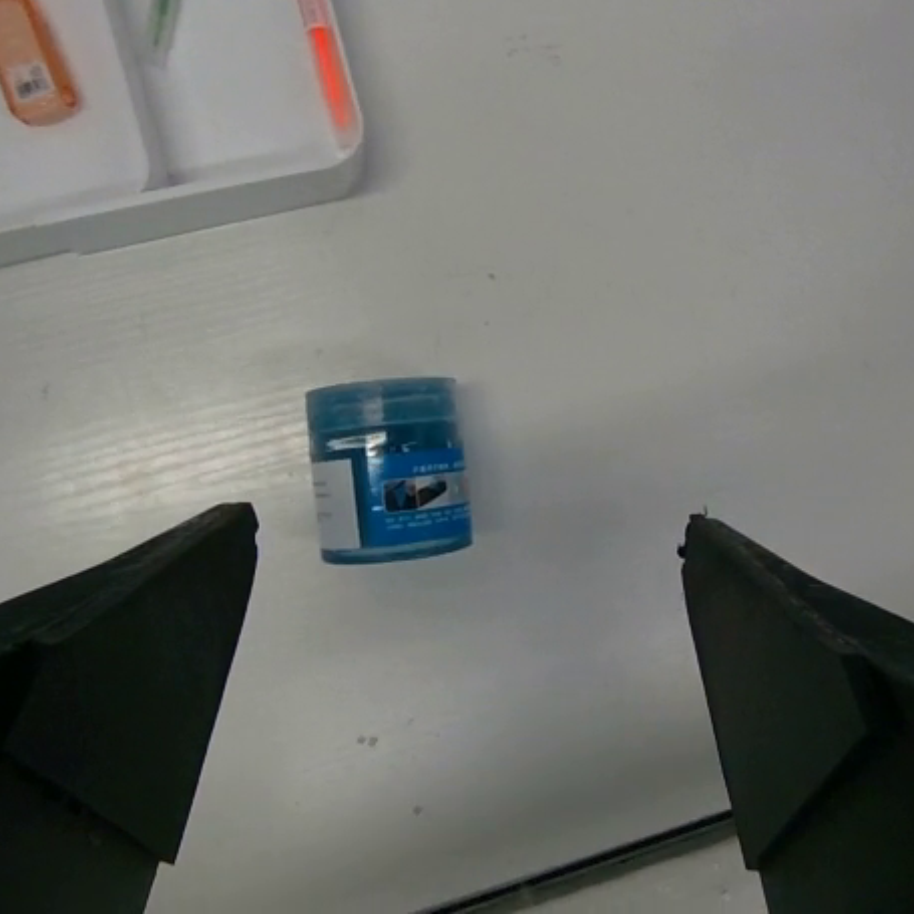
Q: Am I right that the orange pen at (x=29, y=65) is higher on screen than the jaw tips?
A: yes
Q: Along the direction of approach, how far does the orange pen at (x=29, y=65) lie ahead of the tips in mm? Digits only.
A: 248
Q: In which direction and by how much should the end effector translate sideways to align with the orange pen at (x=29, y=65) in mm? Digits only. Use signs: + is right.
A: -194
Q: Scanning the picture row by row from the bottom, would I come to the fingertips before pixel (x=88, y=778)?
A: no
